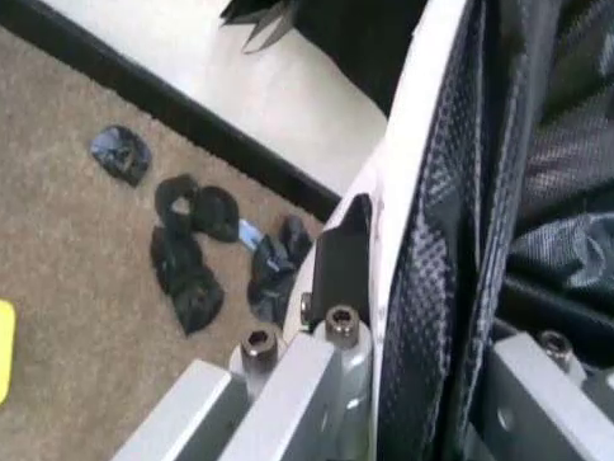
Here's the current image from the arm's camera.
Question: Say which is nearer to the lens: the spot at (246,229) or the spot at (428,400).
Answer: spot at (428,400)

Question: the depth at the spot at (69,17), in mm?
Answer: 428

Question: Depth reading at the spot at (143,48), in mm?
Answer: 450

